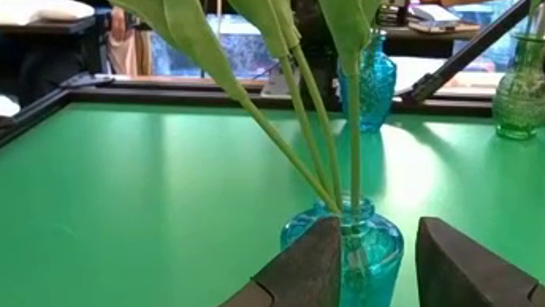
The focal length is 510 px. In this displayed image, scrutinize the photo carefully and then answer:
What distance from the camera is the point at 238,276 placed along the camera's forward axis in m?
0.402

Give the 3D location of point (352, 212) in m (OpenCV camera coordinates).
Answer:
(0.046, 0.034, 0.289)

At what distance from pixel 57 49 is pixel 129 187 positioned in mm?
2048

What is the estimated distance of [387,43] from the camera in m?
1.136

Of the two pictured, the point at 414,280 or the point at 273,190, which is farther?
the point at 273,190

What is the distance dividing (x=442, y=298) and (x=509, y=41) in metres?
0.754

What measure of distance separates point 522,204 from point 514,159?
0.124 metres

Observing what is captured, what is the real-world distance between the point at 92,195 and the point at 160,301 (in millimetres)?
188

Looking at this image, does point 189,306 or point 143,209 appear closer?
point 189,306

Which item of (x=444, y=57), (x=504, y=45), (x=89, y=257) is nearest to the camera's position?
(x=89, y=257)

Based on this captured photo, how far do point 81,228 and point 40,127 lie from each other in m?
0.280

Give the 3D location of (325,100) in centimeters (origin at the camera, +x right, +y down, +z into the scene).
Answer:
(7.8, -7.6, 73.5)

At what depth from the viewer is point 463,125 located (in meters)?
0.715

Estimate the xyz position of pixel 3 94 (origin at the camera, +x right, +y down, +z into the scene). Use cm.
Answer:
(-123.0, -27.6, 252.4)

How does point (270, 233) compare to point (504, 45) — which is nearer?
point (270, 233)

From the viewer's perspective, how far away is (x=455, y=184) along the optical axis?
1.782ft

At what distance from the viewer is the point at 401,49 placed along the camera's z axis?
114.0cm

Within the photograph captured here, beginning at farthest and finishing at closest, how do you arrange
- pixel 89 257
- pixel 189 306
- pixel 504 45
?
pixel 504 45 > pixel 89 257 > pixel 189 306

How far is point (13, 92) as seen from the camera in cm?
253.4

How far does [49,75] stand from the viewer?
95.38 inches

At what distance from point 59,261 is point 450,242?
1.308 feet

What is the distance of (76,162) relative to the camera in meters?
0.597

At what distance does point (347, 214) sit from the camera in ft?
0.950
